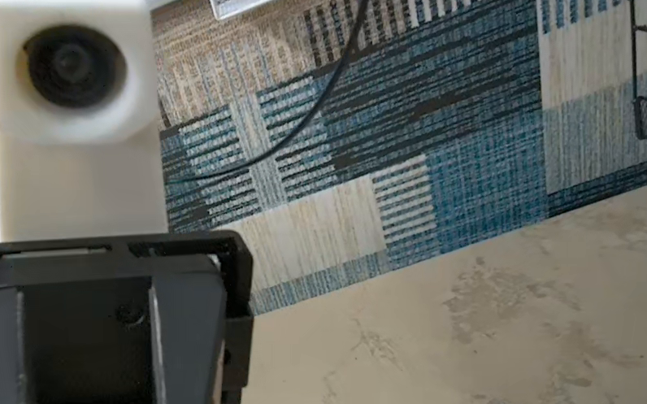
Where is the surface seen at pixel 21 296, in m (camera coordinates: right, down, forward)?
(-0.080, 0.023, 0.131)

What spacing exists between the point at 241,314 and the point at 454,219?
0.661 m

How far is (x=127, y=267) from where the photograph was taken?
14.9 centimetres

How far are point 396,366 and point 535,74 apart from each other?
1.233 feet

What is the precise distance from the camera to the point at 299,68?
0.687 meters

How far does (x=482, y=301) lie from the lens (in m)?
0.642

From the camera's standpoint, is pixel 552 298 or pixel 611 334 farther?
pixel 552 298

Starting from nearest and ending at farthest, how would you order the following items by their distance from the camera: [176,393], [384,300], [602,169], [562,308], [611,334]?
[176,393] < [611,334] < [562,308] < [384,300] < [602,169]

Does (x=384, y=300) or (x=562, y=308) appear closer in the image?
(x=562, y=308)

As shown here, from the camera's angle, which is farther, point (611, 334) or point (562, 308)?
point (562, 308)

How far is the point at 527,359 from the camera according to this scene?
55.6 cm

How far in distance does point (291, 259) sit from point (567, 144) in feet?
1.197

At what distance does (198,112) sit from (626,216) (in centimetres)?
49.6

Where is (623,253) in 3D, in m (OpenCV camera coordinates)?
(0.297, 0.057, 0.660)

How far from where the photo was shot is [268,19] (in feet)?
2.161

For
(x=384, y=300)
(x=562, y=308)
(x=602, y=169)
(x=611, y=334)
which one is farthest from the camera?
(x=602, y=169)

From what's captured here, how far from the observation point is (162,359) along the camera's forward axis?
12.9 cm

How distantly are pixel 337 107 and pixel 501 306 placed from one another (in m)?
0.283

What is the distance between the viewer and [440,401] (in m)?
0.534

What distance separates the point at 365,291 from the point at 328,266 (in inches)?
3.75

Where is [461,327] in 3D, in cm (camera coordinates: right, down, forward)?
(13.6, 12.6, 61.3)

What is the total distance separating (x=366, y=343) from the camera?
62.4cm

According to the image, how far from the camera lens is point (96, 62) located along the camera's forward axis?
0.114m
